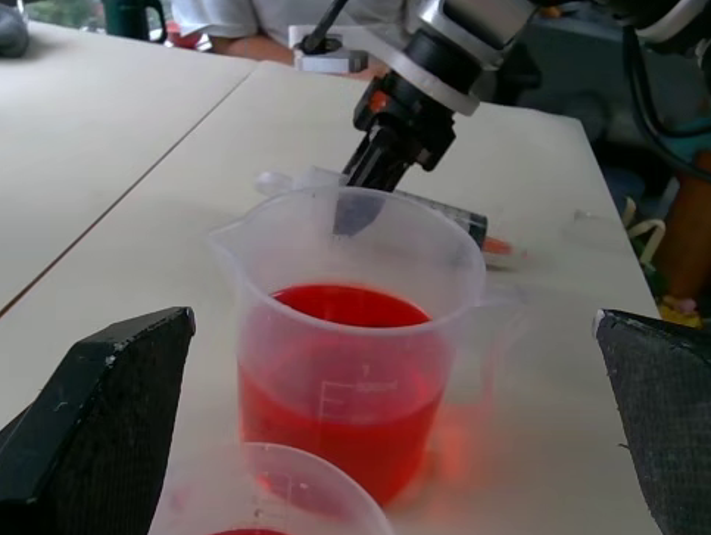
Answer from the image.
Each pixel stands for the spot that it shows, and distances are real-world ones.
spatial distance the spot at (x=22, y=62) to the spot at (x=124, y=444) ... 66.0 cm
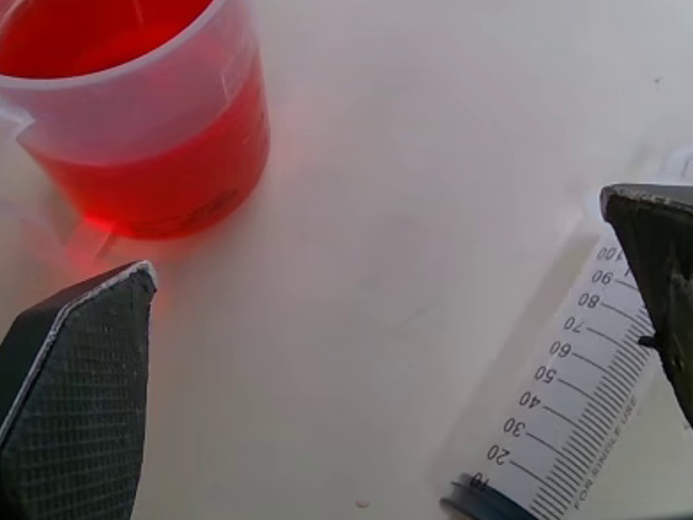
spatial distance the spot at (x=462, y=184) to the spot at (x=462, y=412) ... 8.1 cm
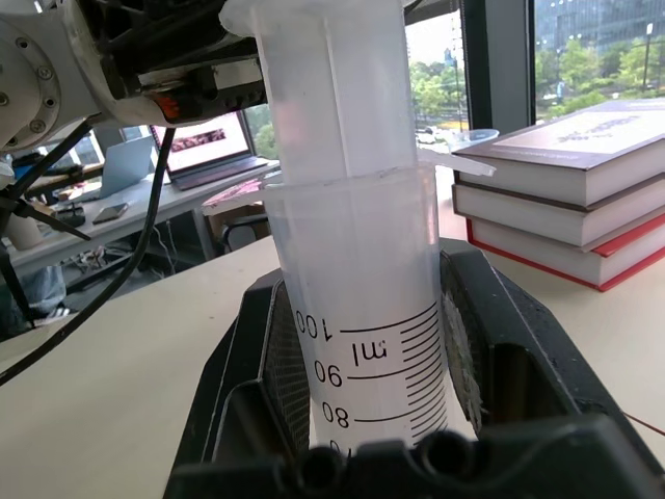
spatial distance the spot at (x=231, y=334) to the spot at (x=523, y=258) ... 41.5 cm
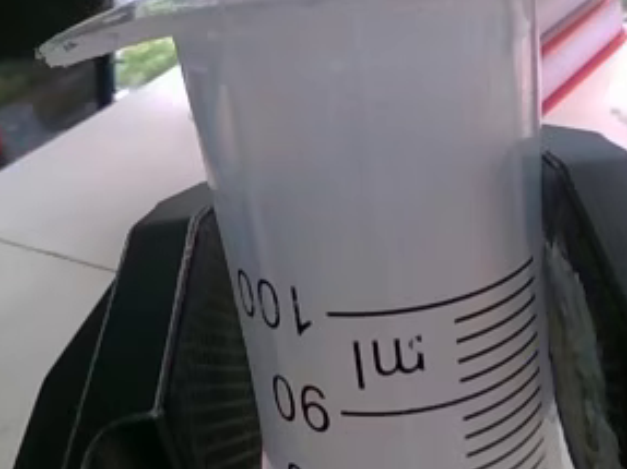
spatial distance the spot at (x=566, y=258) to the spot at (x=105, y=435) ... 4.3 cm
